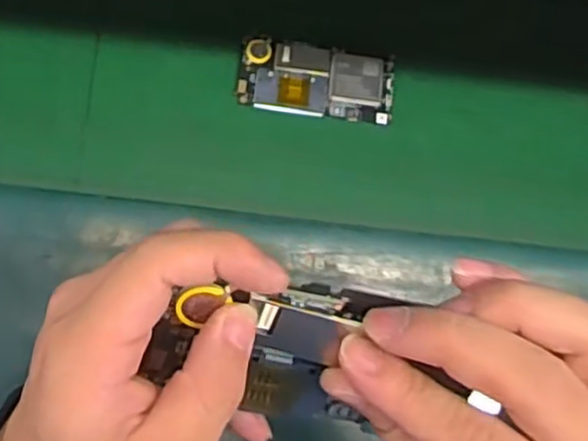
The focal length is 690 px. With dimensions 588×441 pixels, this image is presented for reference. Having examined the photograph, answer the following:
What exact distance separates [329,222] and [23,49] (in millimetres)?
286

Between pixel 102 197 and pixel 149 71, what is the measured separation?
0.373 ft

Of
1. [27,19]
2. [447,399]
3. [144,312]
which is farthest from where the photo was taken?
[27,19]

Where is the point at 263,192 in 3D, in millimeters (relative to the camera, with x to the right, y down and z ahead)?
(-26, -23, 541)

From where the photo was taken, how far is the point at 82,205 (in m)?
0.503

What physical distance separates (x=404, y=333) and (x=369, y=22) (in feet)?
1.572

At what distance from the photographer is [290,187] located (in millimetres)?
546

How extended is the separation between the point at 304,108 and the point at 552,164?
20.2cm

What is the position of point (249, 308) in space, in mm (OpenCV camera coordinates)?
(-17, 30, 244)

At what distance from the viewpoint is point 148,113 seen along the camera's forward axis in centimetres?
53.4

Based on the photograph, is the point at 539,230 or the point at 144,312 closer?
the point at 144,312

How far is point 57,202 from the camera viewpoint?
1.645 ft

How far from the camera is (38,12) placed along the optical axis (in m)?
0.583

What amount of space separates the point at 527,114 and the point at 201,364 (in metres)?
0.449

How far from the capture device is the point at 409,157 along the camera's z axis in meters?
0.571

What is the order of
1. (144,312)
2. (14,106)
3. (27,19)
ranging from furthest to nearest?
(27,19) > (14,106) > (144,312)

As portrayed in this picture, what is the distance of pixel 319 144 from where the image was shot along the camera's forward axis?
555mm

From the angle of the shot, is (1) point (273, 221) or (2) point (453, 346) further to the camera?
(1) point (273, 221)

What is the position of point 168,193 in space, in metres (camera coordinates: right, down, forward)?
(-0.097, -0.021, 0.520)

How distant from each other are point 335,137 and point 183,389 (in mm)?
357

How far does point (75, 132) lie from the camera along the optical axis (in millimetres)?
518

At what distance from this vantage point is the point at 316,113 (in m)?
0.559

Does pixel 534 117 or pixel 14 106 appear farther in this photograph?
pixel 534 117
